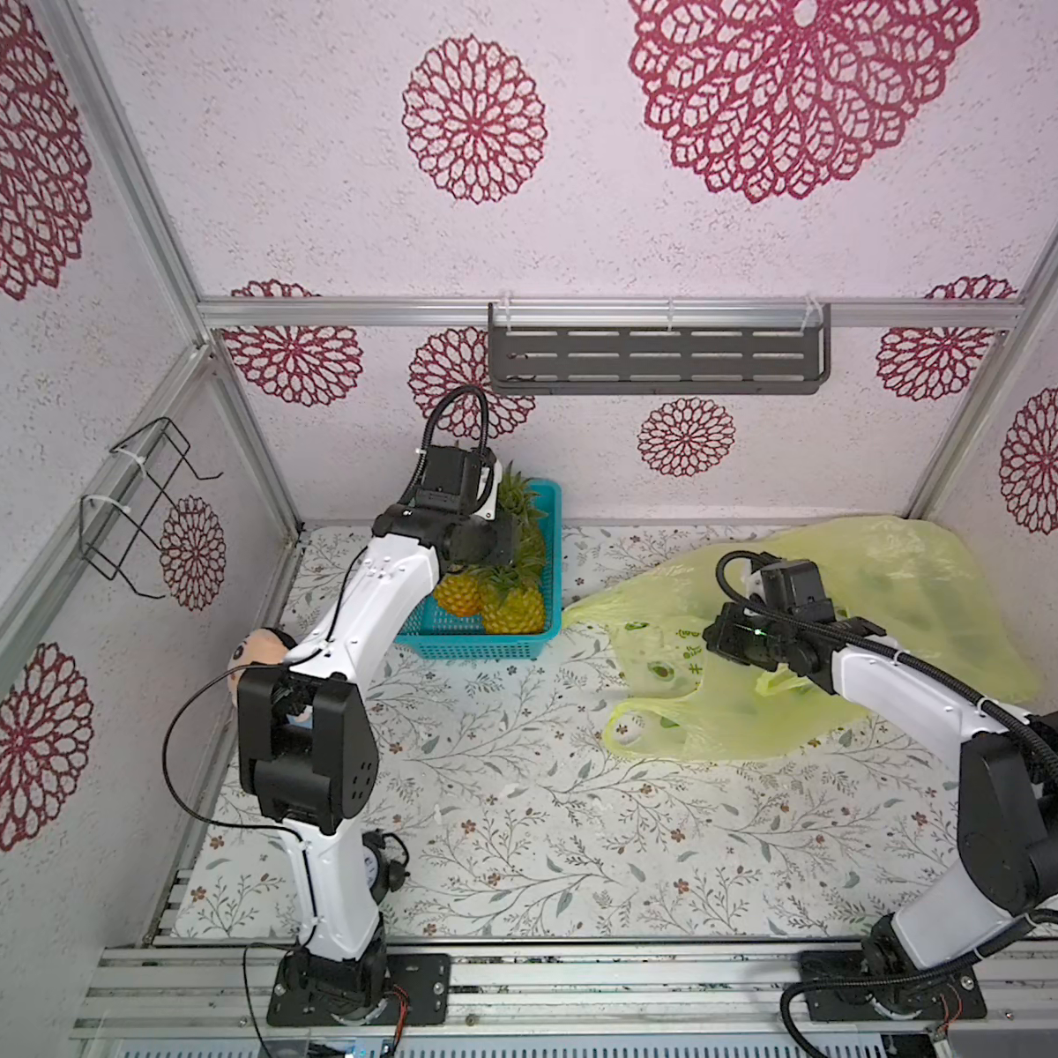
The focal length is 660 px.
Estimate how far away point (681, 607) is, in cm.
101.2
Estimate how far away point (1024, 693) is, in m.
0.98
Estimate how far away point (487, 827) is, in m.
0.88
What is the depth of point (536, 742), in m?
0.96
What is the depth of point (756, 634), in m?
0.80
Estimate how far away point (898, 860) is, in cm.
85.6
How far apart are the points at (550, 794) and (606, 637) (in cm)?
27.7
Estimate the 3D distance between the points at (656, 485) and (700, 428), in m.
0.14
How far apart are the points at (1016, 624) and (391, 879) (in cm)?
98.5
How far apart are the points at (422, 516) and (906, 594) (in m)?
0.86
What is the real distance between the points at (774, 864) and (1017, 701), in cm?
46.3
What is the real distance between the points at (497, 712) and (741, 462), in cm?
62.3
